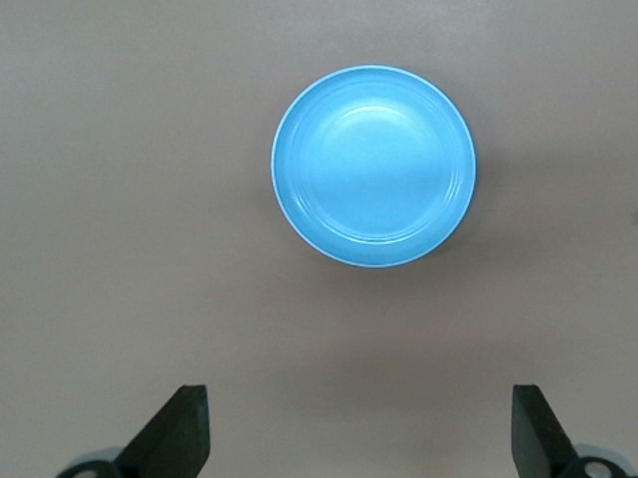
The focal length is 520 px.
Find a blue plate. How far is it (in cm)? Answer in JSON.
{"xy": [373, 161], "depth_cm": 51.2}
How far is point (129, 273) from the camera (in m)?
0.560
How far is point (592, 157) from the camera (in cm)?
50.7
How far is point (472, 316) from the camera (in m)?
0.553
